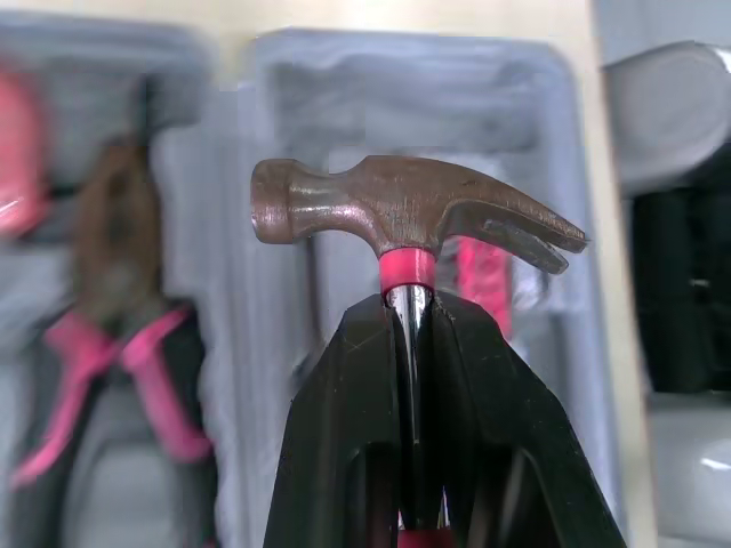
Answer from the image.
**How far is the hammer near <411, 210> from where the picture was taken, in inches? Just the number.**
3.7

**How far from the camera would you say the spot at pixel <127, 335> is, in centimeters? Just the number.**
13.0

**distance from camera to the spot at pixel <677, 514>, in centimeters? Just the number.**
28.9

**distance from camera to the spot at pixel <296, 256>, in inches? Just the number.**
5.6

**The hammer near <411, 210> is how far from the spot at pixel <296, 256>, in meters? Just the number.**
0.057

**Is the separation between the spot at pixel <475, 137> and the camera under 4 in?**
no

